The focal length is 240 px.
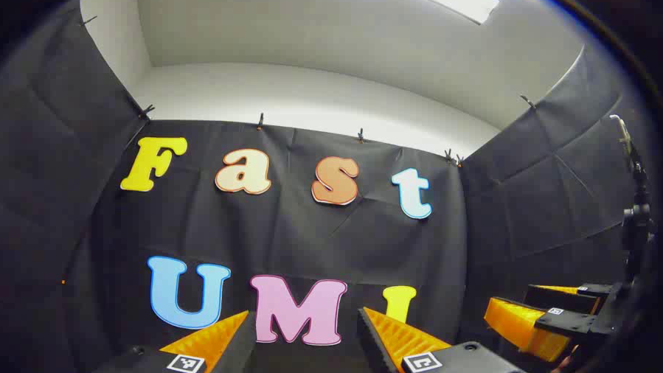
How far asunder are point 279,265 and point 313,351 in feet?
1.34

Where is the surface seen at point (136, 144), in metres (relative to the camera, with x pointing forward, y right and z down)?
(0.740, -0.829, -0.240)

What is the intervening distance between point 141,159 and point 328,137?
80.5 centimetres

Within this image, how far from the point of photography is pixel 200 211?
733mm

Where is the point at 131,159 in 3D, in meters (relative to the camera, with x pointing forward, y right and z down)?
(0.712, -0.829, -0.162)

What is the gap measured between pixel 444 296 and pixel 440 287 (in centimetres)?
5.9

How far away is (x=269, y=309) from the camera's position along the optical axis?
2.205ft

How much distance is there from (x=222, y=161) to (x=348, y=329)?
86.6 cm

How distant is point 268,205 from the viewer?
800 mm

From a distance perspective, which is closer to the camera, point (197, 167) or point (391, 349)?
point (391, 349)

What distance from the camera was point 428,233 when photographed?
0.90 metres

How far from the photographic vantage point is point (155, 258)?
2.065 ft

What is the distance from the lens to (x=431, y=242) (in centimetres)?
89.0

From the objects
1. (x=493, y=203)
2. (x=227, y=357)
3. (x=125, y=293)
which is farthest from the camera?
(x=493, y=203)

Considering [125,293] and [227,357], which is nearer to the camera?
[227,357]

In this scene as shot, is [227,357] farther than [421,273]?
No

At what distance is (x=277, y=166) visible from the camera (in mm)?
859

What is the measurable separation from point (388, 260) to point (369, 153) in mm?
496

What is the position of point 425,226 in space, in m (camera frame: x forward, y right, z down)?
(0.908, 0.395, 0.180)

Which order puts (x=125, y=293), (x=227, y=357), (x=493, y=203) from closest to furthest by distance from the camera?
(x=227, y=357), (x=125, y=293), (x=493, y=203)

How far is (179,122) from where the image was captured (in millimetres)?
830

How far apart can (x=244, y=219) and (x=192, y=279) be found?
31.9 cm

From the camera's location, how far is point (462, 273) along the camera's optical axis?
86.6 centimetres
